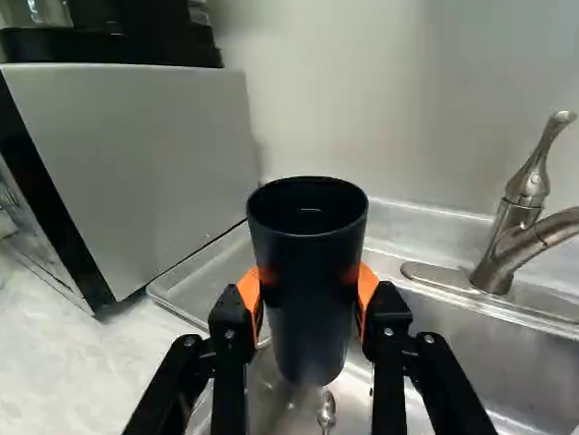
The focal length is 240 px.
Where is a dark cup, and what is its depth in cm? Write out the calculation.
Pixel: (307, 220)
Opposite edges: (298, 383), (309, 177)
Span in pixels = √((309 − 298)² + (383 − 177)²) = 206 px
True span ≈ 13.5 cm
Depth = focal length × true span / span in pixels = 240 × 13.5 / 206 = 15.7 cm
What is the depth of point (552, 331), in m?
0.331
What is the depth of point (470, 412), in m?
0.088
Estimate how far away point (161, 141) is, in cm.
34.8
